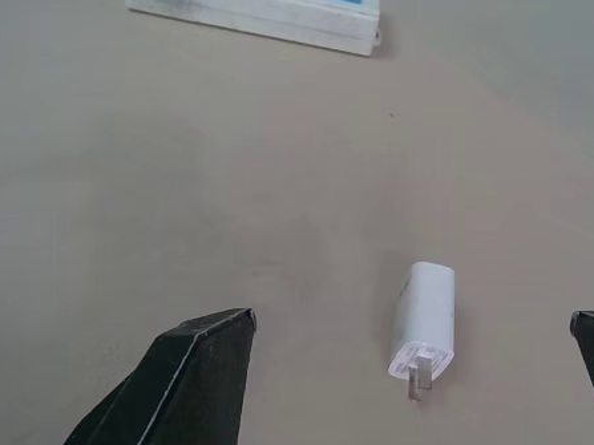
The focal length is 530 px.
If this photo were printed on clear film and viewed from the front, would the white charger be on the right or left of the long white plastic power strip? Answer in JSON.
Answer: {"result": "right"}
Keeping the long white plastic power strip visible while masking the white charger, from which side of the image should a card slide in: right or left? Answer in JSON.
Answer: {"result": "right"}
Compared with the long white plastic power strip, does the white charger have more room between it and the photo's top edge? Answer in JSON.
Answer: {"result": "yes"}
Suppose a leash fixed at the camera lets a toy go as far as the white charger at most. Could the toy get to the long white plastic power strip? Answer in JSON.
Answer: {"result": "no"}
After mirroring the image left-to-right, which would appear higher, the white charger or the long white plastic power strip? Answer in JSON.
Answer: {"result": "the long white plastic power strip"}
